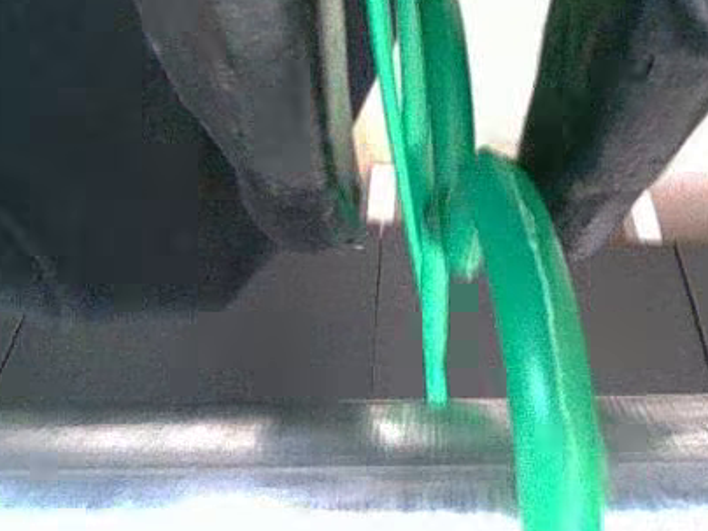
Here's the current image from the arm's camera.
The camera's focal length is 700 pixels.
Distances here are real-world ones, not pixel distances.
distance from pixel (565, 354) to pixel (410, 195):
3.5 centimetres
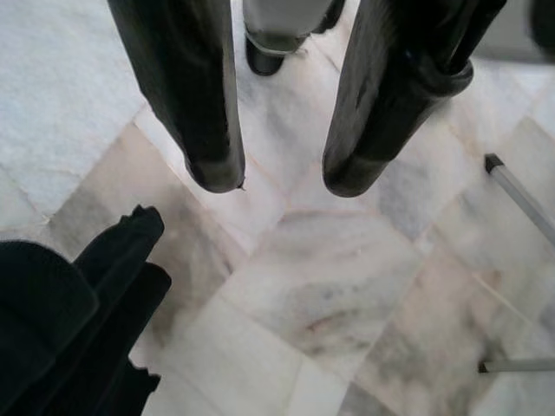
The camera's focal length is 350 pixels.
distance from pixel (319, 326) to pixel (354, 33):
67.7 centimetres
